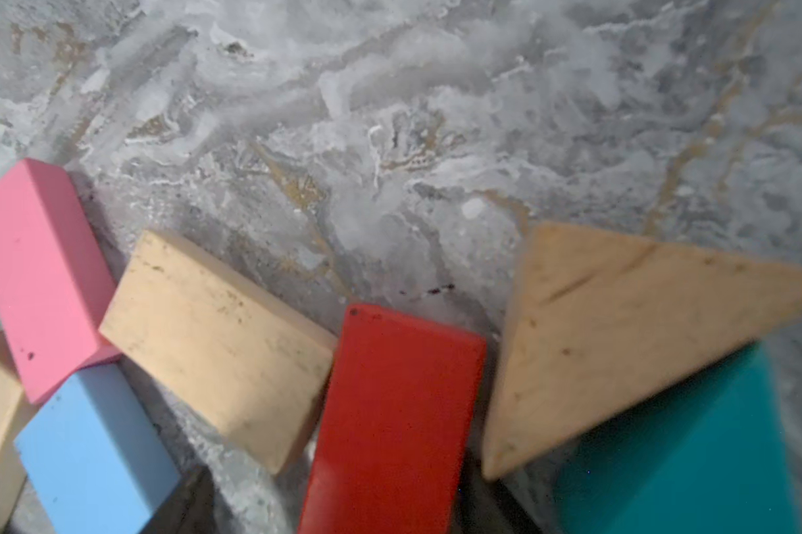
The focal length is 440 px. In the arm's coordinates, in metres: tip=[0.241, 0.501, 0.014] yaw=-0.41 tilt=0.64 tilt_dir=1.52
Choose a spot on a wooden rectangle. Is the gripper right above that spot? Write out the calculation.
Wooden rectangle: at (217, 344)
Spot straight below the gripper: (343, 490)
Gap right in the picture ~ -0.025 m
Gap up in the picture ~ 0.030 m
Picture right, in the arm's axes = (cos(yaw), sin(yaw)) = (cos(-0.41), sin(-0.41)) = (0.917, -0.399)
Picture up, in the arm's axes = (-sin(yaw), cos(yaw)) = (0.399, 0.917)
Move = gap right * picture right + gap up * picture up = -0.025 * (0.917, -0.399) + 0.030 * (0.399, 0.917) = (-0.011, 0.037) m
Goal = tip + move = (0.241, 0.501) + (-0.011, 0.037) = (0.230, 0.538) m
Length of the move = sqrt((-0.011)**2 + 0.037**2) = 0.039 m
Lined up (within 0.02 m)? 0.039 >= 0.02, so no
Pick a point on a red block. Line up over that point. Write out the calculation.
Red block: at (385, 468)
Spot straight below the gripper: (343, 490)
Gap right in the picture ~ 0.012 m
Gap up in the picture ~ 0.011 m
Picture right, in the arm's axes = (cos(yaw), sin(yaw)) = (cos(-0.41), sin(-0.41)) = (0.917, -0.399)
Picture up, in the arm's axes = (-sin(yaw), cos(yaw)) = (0.399, 0.917)
Move = gap right * picture right + gap up * picture up = 0.012 * (0.917, -0.399) + 0.011 * (0.399, 0.917) = (0.015, 0.005) m
Goal = tip + move = (0.241, 0.501) + (0.015, 0.005) = (0.256, 0.506) m
Length of the move = sqrt(0.015**2 + 0.005**2) = 0.016 m
Lined up already (within 0.02 m)? 0.016 < 0.02, so yes
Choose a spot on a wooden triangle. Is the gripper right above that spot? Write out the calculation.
Wooden triangle: at (617, 323)
Spot straight below the gripper: (343, 490)
Gap right in the picture ~ 0.048 m
Gap up in the picture ~ 0.035 m
Picture right, in the arm's axes = (cos(yaw), sin(yaw)) = (cos(-0.41), sin(-0.41)) = (0.917, -0.399)
Picture up, in the arm's axes = (-sin(yaw), cos(yaw)) = (0.399, 0.917)
Move = gap right * picture right + gap up * picture up = 0.048 * (0.917, -0.399) + 0.035 * (0.399, 0.917) = (0.058, 0.013) m
Goal = tip + move = (0.241, 0.501) + (0.058, 0.013) = (0.299, 0.514) m
Length of the move = sqrt(0.058**2 + 0.013**2) = 0.059 m
Lined up (within 0.02 m)? 0.059 >= 0.02, so no
